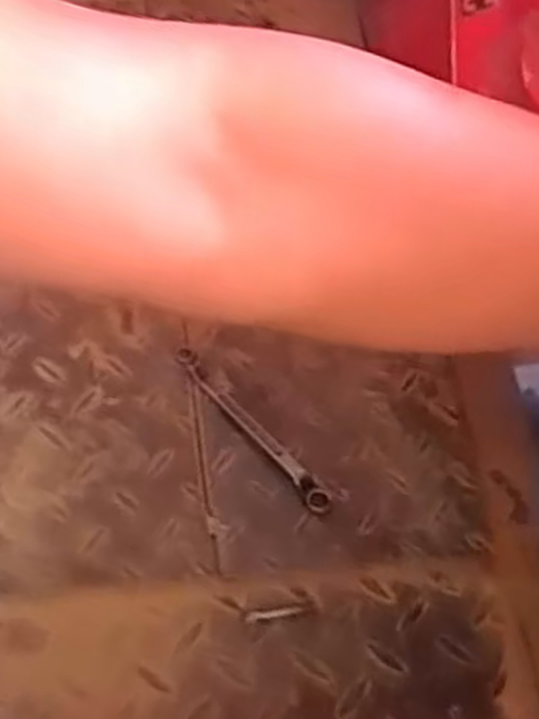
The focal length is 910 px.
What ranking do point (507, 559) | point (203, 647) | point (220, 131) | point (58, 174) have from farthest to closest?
point (507, 559) > point (203, 647) > point (220, 131) > point (58, 174)

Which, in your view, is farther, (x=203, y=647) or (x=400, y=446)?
(x=400, y=446)

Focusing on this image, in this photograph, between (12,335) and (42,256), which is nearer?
(42,256)

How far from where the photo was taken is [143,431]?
57.7cm

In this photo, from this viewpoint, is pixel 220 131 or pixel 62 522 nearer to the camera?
pixel 220 131

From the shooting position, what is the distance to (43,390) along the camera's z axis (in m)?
0.583

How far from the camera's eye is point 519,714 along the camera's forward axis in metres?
0.535

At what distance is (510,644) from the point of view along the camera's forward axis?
555 millimetres

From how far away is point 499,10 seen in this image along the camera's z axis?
1.852 feet

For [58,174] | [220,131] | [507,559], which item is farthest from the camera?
[507,559]

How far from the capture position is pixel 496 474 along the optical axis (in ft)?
2.001

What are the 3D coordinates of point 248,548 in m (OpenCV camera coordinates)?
(-0.013, 0.116, 0.551)

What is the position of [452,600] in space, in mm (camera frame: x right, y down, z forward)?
(114, 150, 564)

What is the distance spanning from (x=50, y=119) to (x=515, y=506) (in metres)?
0.450

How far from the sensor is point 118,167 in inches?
10.02

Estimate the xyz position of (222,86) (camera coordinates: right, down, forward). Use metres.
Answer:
(-0.014, -0.080, 0.275)

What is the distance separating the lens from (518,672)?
1.796ft

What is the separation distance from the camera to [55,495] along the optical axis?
0.548 meters

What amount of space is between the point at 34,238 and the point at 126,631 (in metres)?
0.325

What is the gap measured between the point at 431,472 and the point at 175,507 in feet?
0.546

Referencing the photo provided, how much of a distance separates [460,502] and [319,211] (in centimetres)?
34.4

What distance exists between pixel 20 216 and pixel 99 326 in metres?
0.364

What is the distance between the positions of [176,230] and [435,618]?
0.371 metres
